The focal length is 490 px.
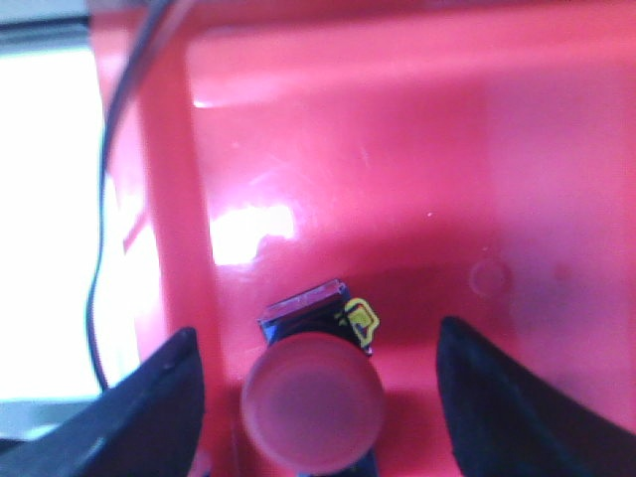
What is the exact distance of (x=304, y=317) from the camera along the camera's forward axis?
152mm

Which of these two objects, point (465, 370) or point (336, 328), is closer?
point (465, 370)

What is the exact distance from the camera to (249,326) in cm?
20.3

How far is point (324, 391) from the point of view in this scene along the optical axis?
0.127 m

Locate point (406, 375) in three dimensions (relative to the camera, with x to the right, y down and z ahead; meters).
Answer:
(0.038, 0.062, 0.205)

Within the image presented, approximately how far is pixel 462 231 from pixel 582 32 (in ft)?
0.292

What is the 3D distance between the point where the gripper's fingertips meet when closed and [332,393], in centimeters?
1.5

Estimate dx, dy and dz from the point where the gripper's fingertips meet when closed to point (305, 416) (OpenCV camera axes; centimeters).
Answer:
(-0.5, 1.7, 1.1)

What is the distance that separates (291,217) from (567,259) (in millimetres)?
113

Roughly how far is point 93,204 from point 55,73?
53mm

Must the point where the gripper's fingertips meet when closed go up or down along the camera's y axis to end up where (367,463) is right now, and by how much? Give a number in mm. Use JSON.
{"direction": "down", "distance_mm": 66}

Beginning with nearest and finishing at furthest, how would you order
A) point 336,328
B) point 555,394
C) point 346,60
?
point 555,394
point 336,328
point 346,60

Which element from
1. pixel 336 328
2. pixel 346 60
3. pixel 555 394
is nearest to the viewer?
pixel 555 394

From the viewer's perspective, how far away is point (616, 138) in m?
0.195

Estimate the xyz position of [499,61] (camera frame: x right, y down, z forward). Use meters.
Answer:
(0.072, -0.065, 0.192)

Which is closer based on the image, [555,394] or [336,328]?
[555,394]

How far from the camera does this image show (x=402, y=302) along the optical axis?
0.202 m

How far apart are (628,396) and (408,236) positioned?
0.114m

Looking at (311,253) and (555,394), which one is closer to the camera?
(555,394)

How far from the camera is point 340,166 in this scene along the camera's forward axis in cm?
19.7

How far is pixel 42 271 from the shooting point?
20.3cm

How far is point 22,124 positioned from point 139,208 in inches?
2.71

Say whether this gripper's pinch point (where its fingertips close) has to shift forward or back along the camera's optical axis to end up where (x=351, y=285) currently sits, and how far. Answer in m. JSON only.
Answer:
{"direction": "forward", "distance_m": 0.085}

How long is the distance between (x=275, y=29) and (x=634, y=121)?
0.478 ft

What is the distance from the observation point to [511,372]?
0.286ft

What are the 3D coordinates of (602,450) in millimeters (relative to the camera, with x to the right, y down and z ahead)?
(37, 29, 64)

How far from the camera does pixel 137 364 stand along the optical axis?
0.205 metres
